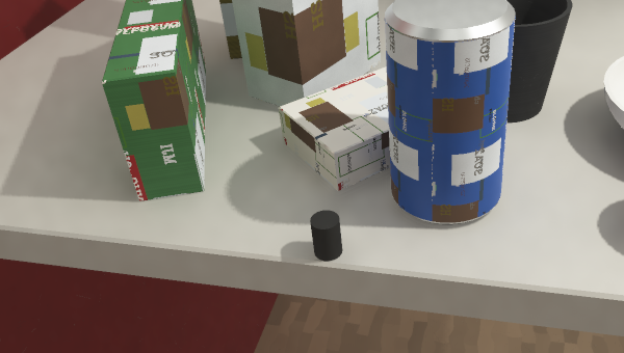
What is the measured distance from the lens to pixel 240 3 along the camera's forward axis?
18.50 inches

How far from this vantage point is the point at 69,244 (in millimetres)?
411

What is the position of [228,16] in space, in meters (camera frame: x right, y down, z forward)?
(-0.070, -0.135, 0.554)

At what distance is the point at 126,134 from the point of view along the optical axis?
395 mm

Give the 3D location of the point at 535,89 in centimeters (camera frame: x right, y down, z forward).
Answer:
(15.2, -5.9, 43.8)

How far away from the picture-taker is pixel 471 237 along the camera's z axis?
1.204 ft

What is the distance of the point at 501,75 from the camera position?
0.325 m

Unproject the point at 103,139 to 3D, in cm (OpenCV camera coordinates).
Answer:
(-15.2, -2.7, 49.0)

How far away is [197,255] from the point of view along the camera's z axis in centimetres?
38.6

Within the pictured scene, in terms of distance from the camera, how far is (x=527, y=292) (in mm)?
335

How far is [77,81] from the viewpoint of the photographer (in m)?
0.571

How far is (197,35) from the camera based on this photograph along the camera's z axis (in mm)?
532
